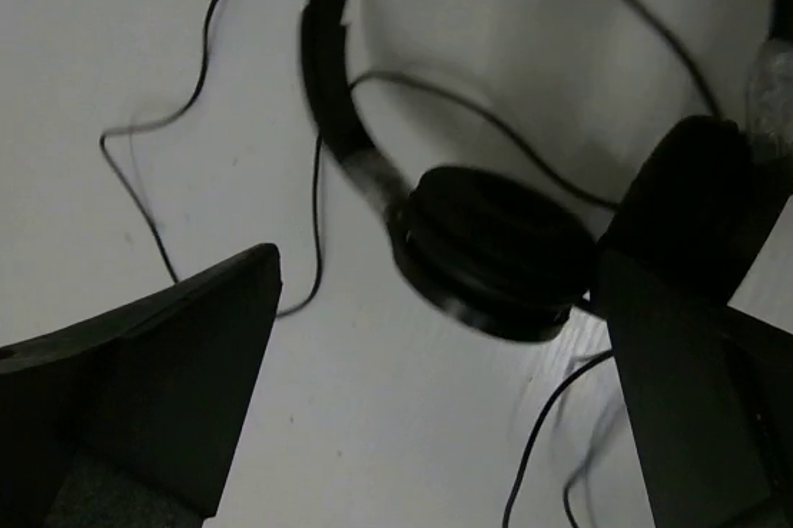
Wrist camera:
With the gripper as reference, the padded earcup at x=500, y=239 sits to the right.
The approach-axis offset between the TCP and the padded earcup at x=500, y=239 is 1.0 centimetres.
